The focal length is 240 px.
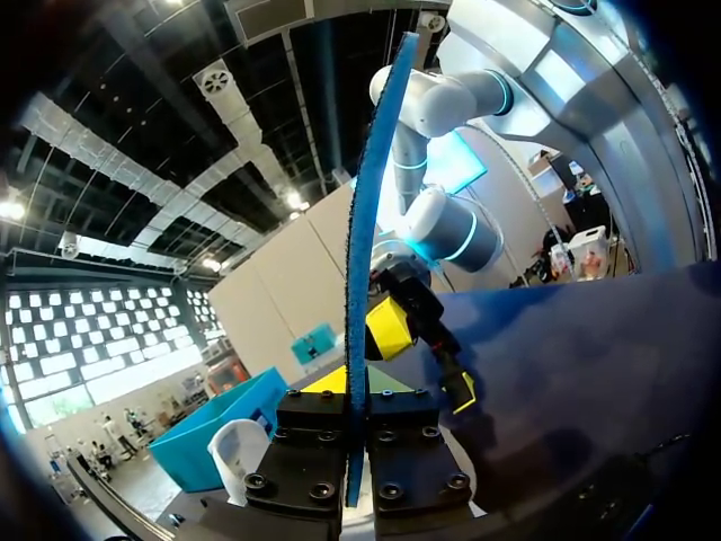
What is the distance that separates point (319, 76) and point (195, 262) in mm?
6016

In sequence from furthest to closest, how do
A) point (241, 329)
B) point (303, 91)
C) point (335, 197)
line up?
point (303, 91), point (241, 329), point (335, 197)

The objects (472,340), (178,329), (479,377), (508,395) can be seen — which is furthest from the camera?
(178,329)

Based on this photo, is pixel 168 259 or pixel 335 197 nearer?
pixel 335 197

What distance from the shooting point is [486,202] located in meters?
2.158

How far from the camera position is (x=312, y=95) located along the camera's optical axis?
3.749 m

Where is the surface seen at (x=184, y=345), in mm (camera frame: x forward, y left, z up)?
(5517, 5207, -2067)

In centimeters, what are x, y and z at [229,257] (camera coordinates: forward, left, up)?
(643.3, 389.2, 56.6)

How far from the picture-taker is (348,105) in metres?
4.187

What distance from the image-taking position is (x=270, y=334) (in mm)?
2337

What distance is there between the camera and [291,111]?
3.938 m

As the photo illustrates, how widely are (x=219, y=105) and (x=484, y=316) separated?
181.81 inches

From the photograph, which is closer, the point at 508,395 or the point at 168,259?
the point at 508,395

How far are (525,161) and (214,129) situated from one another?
503.8cm

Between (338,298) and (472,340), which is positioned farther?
(338,298)

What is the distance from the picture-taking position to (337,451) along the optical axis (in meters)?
0.060

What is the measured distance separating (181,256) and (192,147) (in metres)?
3.592

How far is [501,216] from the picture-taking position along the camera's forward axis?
2144mm

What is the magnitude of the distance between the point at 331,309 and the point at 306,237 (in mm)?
736

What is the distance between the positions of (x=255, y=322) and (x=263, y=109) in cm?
400.5

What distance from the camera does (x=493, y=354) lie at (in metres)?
0.318

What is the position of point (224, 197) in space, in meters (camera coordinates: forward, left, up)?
(5.022, 3.314, 1.948)

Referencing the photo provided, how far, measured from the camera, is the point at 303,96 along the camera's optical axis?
3700 mm
